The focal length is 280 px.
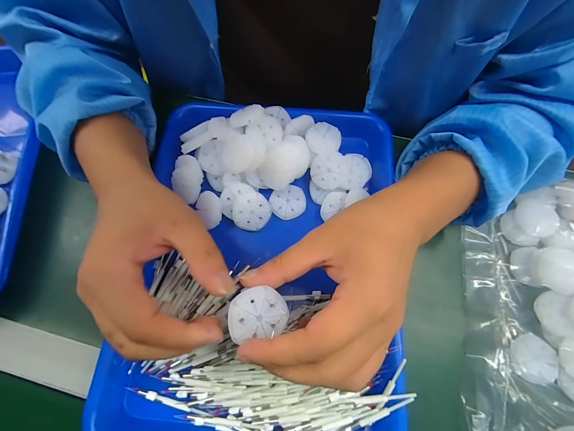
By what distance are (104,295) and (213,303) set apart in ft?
0.364

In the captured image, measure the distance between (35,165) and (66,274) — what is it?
0.137 meters

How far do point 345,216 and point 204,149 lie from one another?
17.1 cm

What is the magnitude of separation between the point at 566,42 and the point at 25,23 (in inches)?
17.84

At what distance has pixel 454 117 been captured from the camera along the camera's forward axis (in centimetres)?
23.8

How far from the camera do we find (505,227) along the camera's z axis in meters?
0.281

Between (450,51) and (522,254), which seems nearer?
(450,51)

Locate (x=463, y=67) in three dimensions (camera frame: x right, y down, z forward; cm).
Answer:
(15.5, -13.0, 24.3)

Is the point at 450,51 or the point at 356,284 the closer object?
the point at 356,284

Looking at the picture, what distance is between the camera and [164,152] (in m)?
0.299

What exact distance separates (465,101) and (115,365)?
15.75 inches

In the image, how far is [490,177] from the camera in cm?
21.9

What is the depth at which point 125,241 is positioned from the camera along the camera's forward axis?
17.4 centimetres

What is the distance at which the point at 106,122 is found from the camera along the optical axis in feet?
0.788

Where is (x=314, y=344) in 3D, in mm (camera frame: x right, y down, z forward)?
(15, 70, 151)

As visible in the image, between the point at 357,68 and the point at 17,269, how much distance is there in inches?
16.81

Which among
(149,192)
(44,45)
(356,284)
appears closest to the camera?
(356,284)

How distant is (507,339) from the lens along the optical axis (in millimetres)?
241

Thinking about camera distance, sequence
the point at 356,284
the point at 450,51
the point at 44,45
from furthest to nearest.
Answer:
the point at 44,45 → the point at 450,51 → the point at 356,284

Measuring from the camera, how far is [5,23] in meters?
0.258

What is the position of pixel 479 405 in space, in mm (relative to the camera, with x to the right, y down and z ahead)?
(161, 159, 231)

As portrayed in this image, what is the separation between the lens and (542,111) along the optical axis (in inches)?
9.33

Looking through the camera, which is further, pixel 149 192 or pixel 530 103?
pixel 530 103
